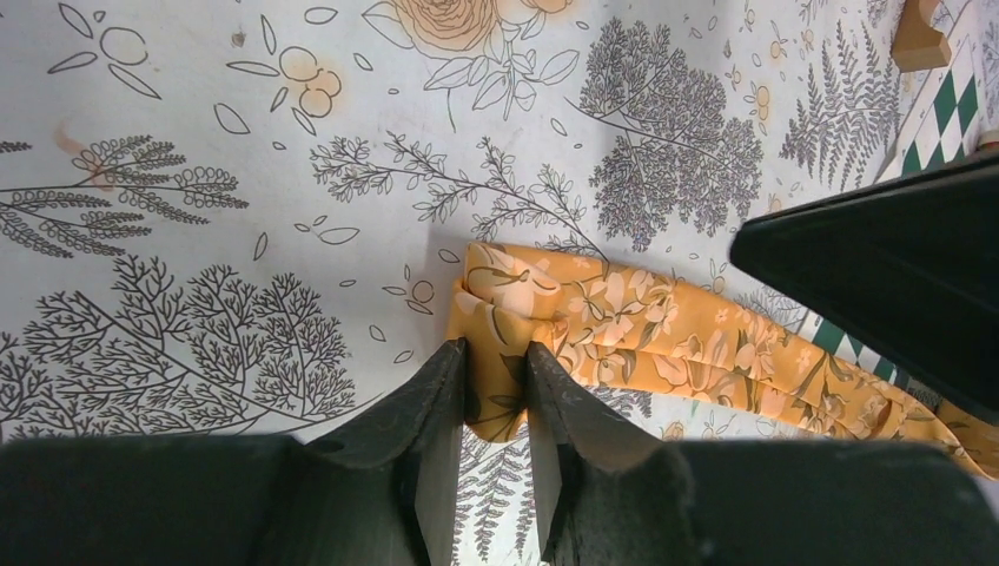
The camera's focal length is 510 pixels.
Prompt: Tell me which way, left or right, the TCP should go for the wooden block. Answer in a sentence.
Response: Aligning the TCP with the wooden block requires a shift to the right.

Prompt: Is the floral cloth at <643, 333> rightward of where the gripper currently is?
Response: yes

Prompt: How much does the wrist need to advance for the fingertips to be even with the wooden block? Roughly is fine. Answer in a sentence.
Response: The approach-axis offset between the TCP and the wooden block is 24 centimeters.

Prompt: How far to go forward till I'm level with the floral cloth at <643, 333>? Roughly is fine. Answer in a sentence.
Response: The floral cloth at <643, 333> lies ahead of the gripper tips, along the gripper axis, by 4 centimeters.

